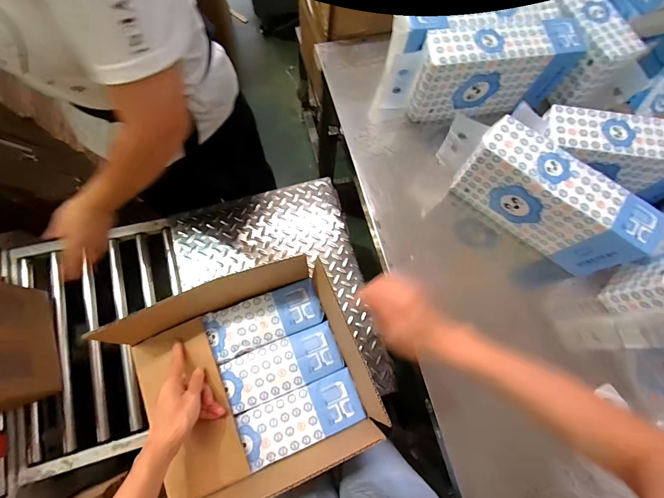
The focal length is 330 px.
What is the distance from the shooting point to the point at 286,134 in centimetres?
204.3

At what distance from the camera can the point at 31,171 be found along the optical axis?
1.034 metres

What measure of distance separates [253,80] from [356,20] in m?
1.626

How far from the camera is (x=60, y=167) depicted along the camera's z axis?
41.44 inches

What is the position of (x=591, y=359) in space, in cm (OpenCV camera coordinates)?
(56.2, 24.1, 69.3)

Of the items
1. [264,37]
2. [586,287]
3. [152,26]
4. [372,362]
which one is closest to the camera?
[152,26]

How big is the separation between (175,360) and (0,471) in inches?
29.56

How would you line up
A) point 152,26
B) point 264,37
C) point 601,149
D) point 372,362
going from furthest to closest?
point 264,37 → point 372,362 → point 601,149 → point 152,26

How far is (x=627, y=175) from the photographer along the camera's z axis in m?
0.715

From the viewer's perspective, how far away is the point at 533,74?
0.745 meters

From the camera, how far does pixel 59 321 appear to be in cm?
93.7

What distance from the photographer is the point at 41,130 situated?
3.051ft

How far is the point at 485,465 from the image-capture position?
61.9 centimetres

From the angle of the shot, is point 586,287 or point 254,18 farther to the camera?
point 254,18

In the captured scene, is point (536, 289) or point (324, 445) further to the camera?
point (536, 289)

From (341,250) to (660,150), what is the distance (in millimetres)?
769

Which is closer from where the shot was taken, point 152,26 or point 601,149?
point 152,26

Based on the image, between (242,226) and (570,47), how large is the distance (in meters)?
0.949

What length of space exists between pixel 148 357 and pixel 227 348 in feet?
0.455

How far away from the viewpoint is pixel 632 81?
0.758 metres

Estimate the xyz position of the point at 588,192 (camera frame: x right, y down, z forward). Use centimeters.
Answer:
(46.7, -10.1, 58.9)

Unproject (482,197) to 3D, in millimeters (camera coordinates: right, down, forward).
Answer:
(328, -110, 706)

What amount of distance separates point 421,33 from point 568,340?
0.836 m
